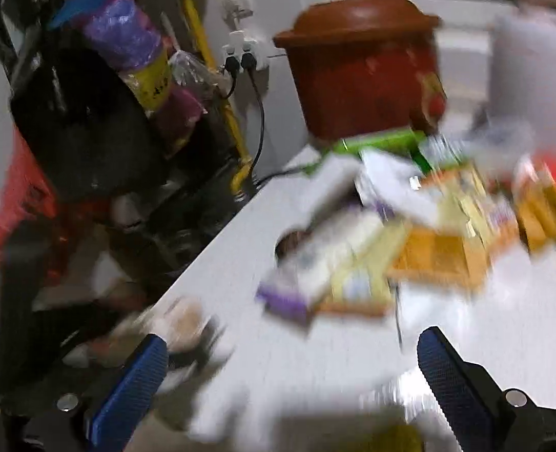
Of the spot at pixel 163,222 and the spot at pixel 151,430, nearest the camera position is the spot at pixel 151,430.
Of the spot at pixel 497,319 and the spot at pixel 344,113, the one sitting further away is the spot at pixel 344,113.
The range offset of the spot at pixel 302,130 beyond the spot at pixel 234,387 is 19.5 inches.
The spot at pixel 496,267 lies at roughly 9.0 inches from the camera.
